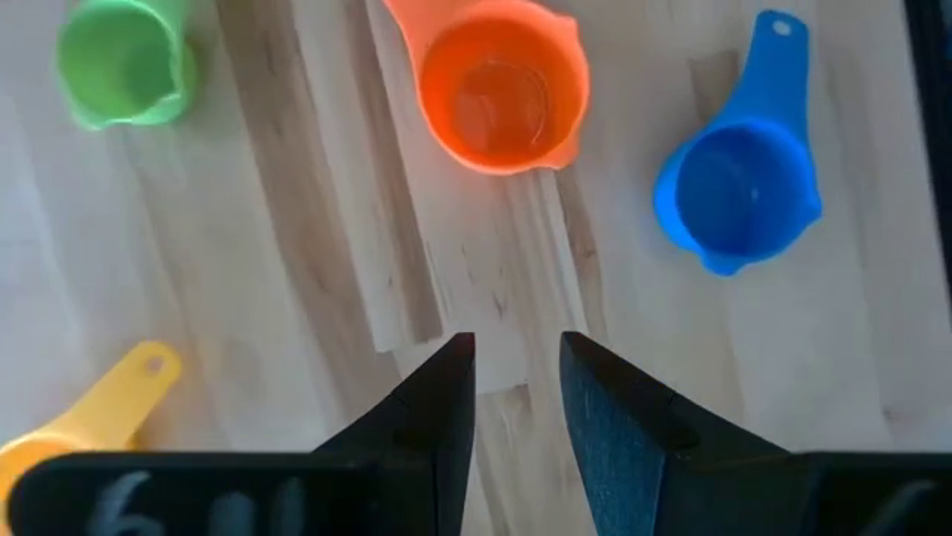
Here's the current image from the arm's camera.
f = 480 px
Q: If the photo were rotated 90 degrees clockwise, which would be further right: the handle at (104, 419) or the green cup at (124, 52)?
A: The green cup
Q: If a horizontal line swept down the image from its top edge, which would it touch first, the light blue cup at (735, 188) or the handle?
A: The light blue cup
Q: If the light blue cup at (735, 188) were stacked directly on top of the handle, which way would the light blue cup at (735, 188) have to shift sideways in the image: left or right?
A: Left
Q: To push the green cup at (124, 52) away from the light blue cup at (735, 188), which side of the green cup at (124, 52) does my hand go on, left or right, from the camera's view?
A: Right
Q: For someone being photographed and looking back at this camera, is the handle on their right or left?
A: Right
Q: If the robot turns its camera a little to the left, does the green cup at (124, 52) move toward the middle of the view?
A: Yes
